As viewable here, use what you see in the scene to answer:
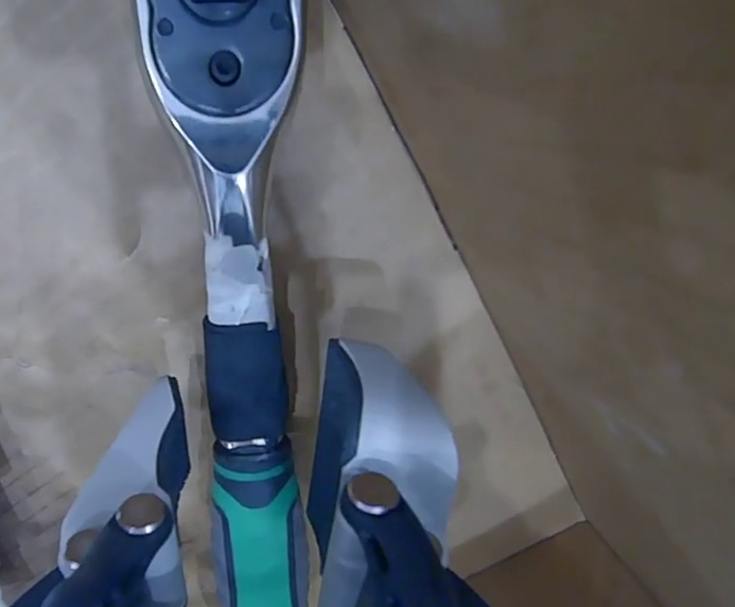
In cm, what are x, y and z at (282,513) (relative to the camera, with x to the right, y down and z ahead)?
(-2.2, 5.4, 12.4)

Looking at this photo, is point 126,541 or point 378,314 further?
point 378,314

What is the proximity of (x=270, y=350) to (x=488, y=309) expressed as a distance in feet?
0.203

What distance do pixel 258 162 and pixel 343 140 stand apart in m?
0.027

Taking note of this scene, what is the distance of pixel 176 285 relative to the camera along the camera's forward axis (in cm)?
12.7

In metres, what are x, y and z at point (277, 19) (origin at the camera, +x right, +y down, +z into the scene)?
(-0.016, -0.051, 0.095)

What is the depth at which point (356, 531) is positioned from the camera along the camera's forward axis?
3.10 inches

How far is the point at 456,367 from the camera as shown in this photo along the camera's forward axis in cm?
15.3

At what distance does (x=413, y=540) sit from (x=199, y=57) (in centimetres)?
9.1

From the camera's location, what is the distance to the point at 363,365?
0.360ft

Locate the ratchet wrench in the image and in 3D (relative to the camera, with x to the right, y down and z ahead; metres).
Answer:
(241, 274), at (-0.028, -0.005, 0.112)

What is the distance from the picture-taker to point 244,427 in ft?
0.392

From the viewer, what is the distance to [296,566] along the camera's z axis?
12.7 centimetres

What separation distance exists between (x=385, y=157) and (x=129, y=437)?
0.283 ft

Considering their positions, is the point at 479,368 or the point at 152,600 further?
the point at 479,368

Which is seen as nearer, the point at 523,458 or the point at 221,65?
the point at 221,65

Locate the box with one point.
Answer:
[669,222]

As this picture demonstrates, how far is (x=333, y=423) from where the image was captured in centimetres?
10.6

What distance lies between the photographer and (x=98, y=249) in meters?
0.119
